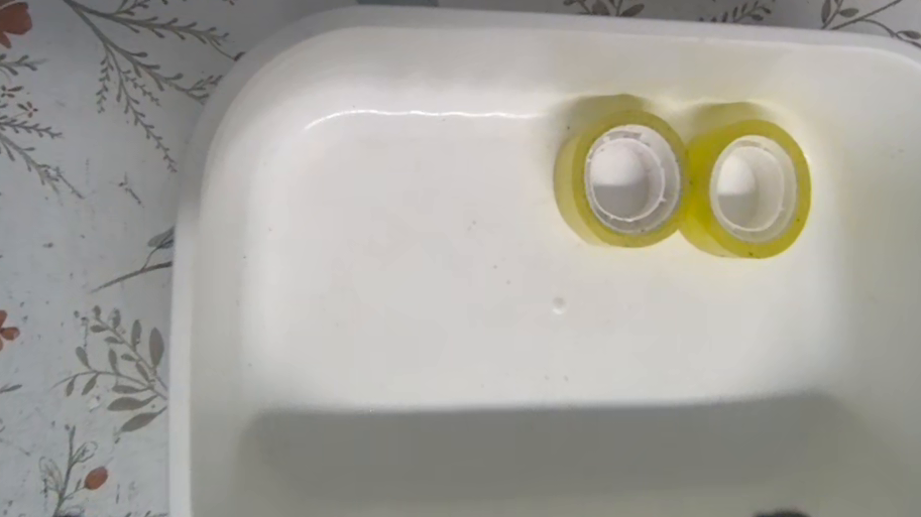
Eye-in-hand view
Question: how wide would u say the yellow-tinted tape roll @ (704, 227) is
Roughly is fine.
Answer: For the yellow-tinted tape roll @ (704, 227), the width is 5 centimeters.

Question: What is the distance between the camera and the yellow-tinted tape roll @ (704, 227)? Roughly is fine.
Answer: The depth of the yellow-tinted tape roll @ (704, 227) is 24 centimeters.

